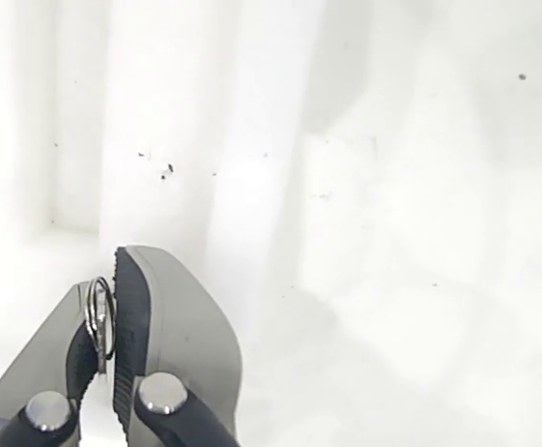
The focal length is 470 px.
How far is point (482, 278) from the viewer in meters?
0.167

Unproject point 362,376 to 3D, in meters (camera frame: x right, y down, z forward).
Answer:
(0.031, 0.054, 0.173)

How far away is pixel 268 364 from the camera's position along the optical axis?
0.171 m

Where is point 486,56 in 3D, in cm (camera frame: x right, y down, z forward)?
(5.8, -4.6, 15.3)

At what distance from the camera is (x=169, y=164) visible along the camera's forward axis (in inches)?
5.01

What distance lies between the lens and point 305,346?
0.170 meters

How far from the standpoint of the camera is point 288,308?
0.548ft

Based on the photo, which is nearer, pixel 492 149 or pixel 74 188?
pixel 74 188

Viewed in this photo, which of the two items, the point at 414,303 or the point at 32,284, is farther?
the point at 414,303

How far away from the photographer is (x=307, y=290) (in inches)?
6.53

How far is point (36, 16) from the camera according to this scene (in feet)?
0.396

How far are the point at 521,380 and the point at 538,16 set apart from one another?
11.1cm

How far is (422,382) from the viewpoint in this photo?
174 millimetres

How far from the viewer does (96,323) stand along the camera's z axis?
10.2cm

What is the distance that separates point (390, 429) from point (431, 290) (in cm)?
5.4

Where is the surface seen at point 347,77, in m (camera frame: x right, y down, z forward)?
(0.021, -0.042, 0.152)

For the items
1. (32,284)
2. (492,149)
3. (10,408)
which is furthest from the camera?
(492,149)

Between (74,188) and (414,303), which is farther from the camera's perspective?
(414,303)

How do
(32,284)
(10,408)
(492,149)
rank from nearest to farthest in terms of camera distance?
(10,408) < (32,284) < (492,149)

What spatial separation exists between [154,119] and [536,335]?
0.459 ft

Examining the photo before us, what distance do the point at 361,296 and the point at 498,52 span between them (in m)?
0.079

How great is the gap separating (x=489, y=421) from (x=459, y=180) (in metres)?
0.085

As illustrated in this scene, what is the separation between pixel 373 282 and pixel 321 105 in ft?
0.193
